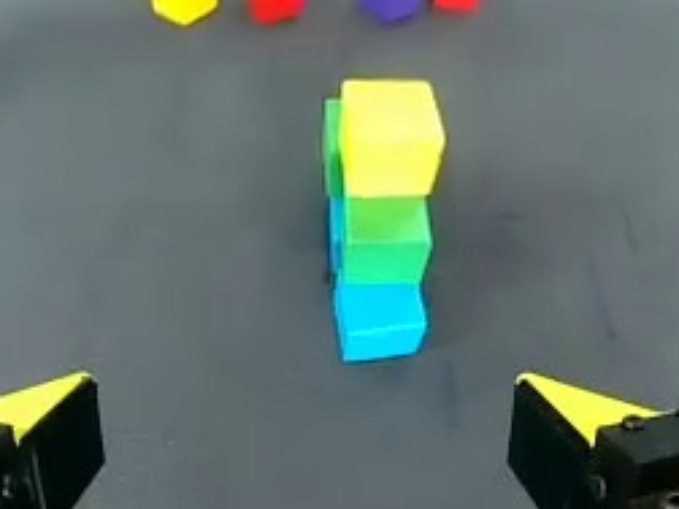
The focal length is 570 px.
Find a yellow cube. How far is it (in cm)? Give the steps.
Location: (390, 120)
Edges: (392, 82), (392, 196)
Span in the image = 196 − 82 = 114 px
True span ≈ 4.1 cm
Depth = focal length × true span ÷ span in the image = 570 × 4.1 ÷ 114 = 20.5 cm
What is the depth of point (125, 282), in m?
0.247
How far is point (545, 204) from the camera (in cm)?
28.3
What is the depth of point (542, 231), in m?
0.272
